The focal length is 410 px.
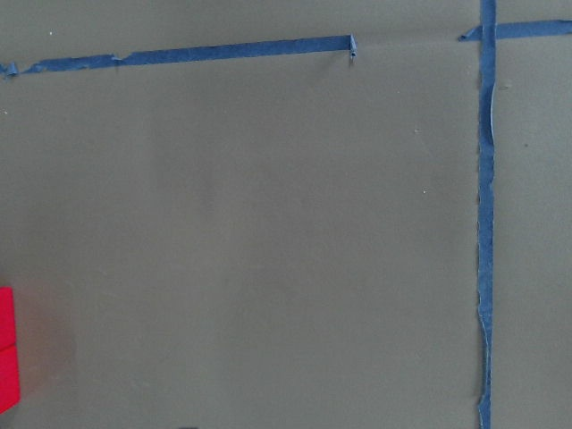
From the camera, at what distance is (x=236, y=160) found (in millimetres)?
309

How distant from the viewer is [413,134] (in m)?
0.288

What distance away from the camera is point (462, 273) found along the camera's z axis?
11.34 inches

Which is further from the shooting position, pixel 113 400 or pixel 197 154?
pixel 113 400

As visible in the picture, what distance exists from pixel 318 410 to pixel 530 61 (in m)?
0.287

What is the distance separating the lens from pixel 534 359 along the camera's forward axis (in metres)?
0.283

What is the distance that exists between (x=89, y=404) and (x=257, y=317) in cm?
16.3

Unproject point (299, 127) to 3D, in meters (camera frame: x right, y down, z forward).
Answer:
(0.009, -0.062, 0.301)

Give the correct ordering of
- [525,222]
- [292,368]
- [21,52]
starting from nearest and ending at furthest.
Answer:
[525,222] < [292,368] < [21,52]

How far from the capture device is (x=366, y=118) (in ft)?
0.961

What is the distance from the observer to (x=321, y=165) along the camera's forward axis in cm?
30.0

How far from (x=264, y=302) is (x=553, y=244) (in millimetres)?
205

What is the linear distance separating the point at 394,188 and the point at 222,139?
0.429 feet

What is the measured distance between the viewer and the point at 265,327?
312 millimetres

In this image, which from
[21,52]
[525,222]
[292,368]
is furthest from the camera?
[21,52]

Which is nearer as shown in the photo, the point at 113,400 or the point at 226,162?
the point at 226,162

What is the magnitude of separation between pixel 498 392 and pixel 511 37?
0.798 feet

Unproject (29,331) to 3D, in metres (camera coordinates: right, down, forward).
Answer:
(-0.216, 0.099, 0.344)

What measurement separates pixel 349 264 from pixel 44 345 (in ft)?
0.856

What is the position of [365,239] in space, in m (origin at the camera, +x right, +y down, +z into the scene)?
(0.056, 0.019, 0.297)

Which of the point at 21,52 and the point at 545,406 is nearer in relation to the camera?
the point at 545,406

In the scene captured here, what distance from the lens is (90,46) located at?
0.323 m

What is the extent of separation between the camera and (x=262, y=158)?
306mm
